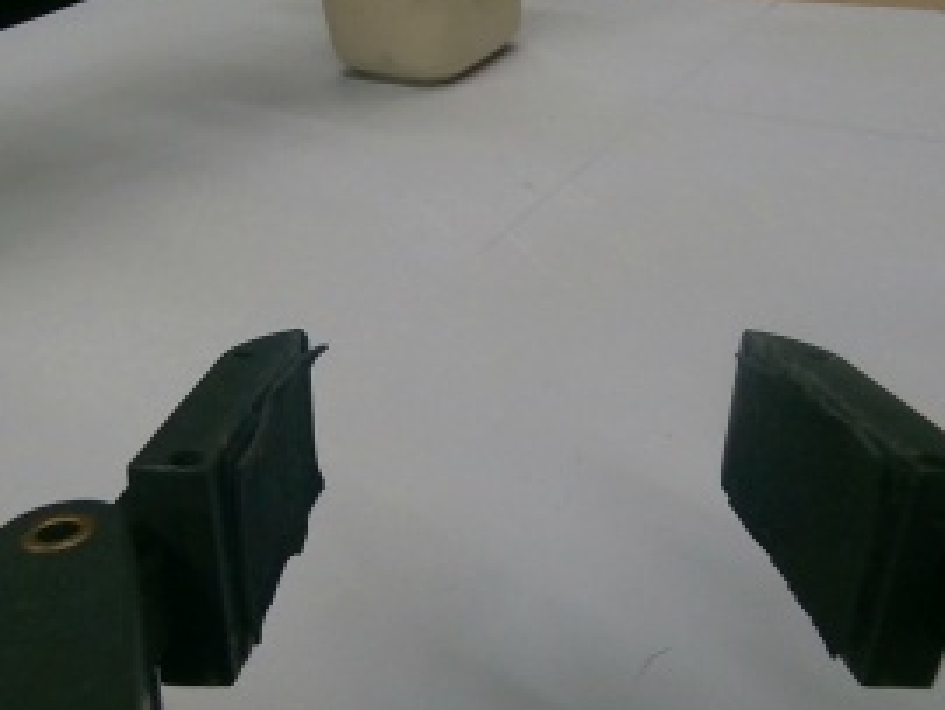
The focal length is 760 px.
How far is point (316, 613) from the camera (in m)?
0.154
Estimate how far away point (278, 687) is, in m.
0.142
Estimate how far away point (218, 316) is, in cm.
23.9
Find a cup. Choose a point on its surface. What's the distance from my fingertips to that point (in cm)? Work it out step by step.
Where the fingertips would meet: pixel (520, 425), depth: about 11.2 cm
Cup: pixel (421, 15), depth: about 34.0 cm
Forward = object depth - fingertip depth = 34.0 - 11.2 = 22.8 cm
Right of the fingertips: about -2.6 cm
Down from the fingertips: about -16.7 cm
Total distance = sqrt(forward^2 + right^2 + down^2) = sqrt(22.8^2 + (-2.6)^2 + (-16.7)^2) = 28.4 cm
